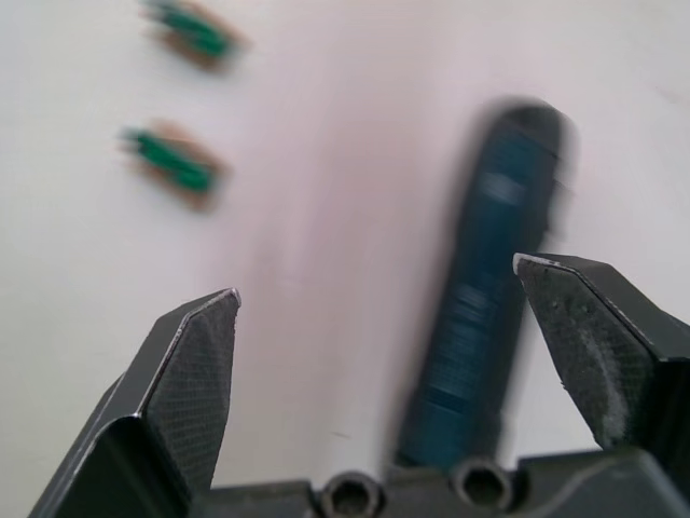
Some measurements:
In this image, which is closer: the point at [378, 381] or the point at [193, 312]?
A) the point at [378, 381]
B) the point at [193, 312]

B)

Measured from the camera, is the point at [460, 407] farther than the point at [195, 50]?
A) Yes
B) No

B)

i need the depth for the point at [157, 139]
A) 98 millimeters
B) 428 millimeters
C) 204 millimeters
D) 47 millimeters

C)

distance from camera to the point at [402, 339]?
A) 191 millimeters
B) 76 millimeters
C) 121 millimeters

A)

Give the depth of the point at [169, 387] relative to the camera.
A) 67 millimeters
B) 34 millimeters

A)

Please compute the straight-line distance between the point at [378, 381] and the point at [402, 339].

21 millimeters

